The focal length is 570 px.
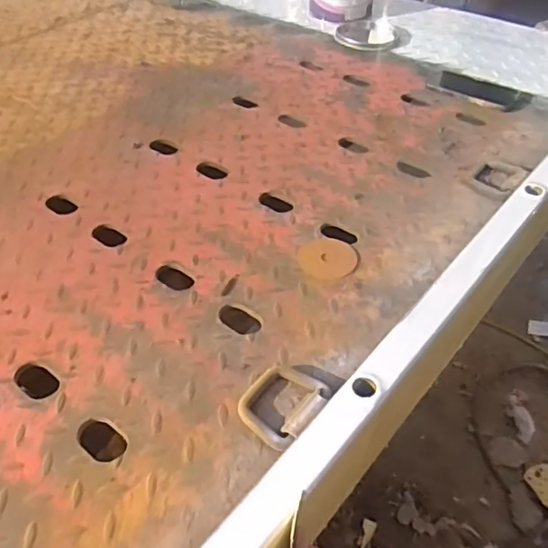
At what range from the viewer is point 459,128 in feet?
3.18

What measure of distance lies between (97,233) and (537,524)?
4.040 feet

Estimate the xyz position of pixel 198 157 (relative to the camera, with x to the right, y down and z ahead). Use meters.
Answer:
(-0.120, -0.186, 0.901)

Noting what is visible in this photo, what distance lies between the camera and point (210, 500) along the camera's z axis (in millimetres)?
503

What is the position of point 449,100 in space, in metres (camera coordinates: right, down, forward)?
(0.322, -0.319, 1.039)

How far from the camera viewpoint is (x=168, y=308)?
0.67 m

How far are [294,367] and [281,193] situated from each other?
317mm

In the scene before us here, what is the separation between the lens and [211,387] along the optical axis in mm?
589

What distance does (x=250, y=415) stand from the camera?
21.78 inches

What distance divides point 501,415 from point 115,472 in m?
1.35

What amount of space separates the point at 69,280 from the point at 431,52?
2.930 ft

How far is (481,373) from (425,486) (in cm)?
45.4

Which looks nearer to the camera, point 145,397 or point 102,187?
point 145,397

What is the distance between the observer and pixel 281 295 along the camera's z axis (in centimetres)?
68.1

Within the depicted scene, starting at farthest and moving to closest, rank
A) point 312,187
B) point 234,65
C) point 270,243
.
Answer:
1. point 234,65
2. point 312,187
3. point 270,243

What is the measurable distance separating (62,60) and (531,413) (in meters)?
1.49

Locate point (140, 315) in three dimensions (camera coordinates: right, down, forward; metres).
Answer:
(-0.158, 0.049, 0.666)

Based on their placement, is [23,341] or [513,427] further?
[513,427]

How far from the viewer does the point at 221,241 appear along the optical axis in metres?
0.75

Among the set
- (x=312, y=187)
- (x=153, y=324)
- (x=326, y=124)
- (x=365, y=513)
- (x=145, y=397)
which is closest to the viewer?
(x=145, y=397)

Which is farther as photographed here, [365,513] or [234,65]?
[365,513]

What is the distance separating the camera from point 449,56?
116.8 cm

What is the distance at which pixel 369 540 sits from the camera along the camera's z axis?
1374 mm
